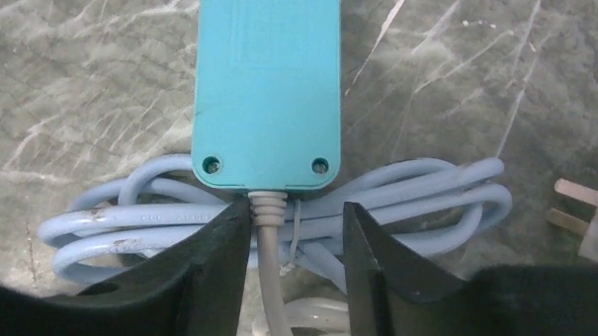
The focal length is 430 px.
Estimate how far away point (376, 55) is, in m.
0.20
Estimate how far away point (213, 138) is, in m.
0.14
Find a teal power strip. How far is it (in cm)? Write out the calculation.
Position in the image: (267, 119)
Endpoints: (198, 56), (339, 56)
Size in pixels = 339 − 198 = 141 px
Real size ≈ 4.8 cm
Depth = focal length × real size ÷ size in pixels = 430 × 4.8 ÷ 141 = 14.6 cm
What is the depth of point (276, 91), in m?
0.14
